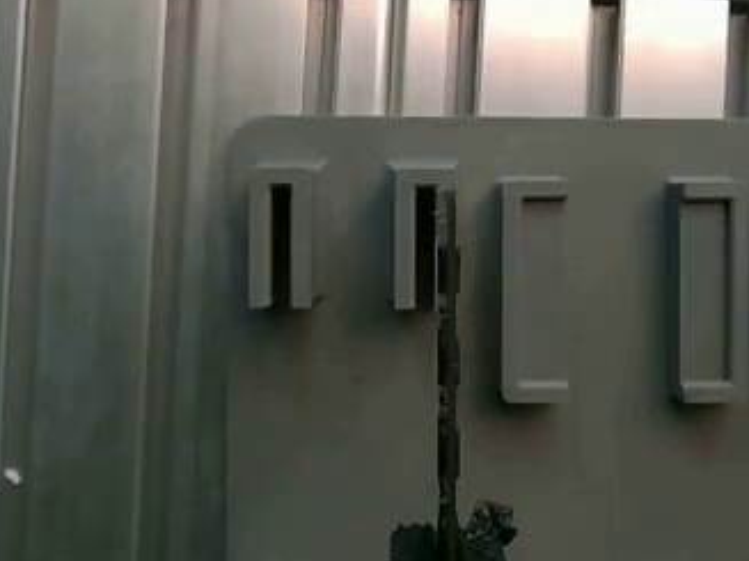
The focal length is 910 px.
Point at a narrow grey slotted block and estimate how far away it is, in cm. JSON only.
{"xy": [708, 223], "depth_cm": 24.0}
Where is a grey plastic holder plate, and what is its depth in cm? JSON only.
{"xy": [663, 507], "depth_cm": 24.7}
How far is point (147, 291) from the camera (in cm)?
25.1
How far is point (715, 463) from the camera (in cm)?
24.7
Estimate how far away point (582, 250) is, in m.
0.25
